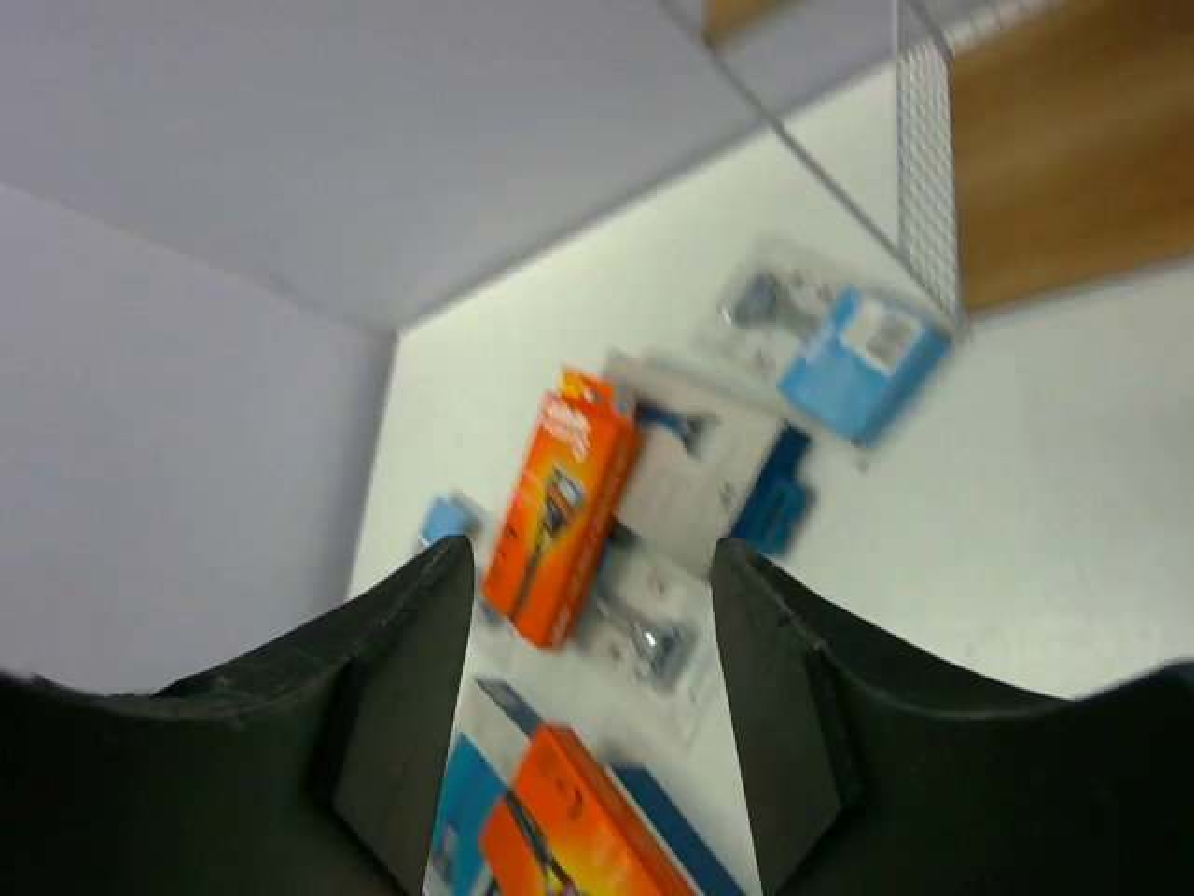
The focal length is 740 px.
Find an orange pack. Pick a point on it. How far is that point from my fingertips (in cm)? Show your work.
Where the fingertips would meet: at (578, 538), depth ≈ 14.9 cm
Orange pack: at (583, 452), depth ≈ 54.4 cm
Forward = object depth - fingertip depth = 54.4 - 14.9 = 39.5 cm
Right of the fingertips ≈ -0.5 cm
Down from the fingertips ≈ -1.3 cm
Distance = sqrt(forward^2 + right^2 + down^2) = sqrt(39.5^2 + (-0.5)^2 + (-1.3)^2) = 39.5 cm
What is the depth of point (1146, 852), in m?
0.036
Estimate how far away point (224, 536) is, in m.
0.838
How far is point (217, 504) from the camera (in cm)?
83.8
